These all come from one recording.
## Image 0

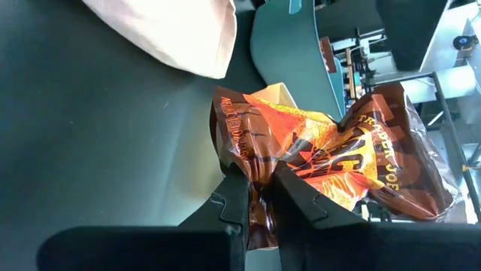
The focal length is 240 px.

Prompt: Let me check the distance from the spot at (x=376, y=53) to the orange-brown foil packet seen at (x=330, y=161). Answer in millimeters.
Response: 4518 millimeters.

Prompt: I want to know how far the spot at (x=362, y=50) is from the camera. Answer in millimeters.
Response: 3889 millimeters.

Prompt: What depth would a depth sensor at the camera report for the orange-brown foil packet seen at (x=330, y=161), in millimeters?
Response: 115 millimeters.

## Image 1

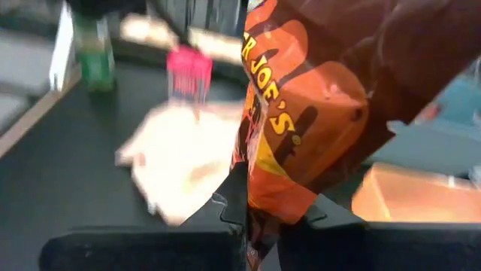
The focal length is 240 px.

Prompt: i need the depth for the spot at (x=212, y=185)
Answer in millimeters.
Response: 279 millimeters.

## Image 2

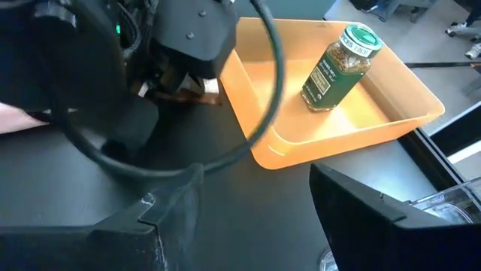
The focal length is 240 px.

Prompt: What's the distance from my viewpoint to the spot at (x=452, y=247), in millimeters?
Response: 44 millimeters.

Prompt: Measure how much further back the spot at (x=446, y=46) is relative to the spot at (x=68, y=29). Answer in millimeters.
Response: 2737 millimeters.

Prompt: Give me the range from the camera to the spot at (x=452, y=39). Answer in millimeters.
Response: 3024 millimeters.

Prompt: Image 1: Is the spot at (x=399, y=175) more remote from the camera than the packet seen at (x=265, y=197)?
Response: Yes.

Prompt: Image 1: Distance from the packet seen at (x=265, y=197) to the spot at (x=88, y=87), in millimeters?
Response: 455 millimeters.

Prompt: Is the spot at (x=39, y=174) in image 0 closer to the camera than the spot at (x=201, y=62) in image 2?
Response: Yes.

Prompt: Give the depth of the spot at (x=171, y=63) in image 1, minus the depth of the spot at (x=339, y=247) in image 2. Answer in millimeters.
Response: 295 millimeters.

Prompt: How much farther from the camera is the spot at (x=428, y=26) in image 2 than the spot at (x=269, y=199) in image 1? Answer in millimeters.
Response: 2999 millimeters.

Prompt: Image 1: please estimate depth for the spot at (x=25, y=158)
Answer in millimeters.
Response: 305 millimeters.

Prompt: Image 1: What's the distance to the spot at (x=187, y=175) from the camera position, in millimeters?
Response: 294 millimeters.

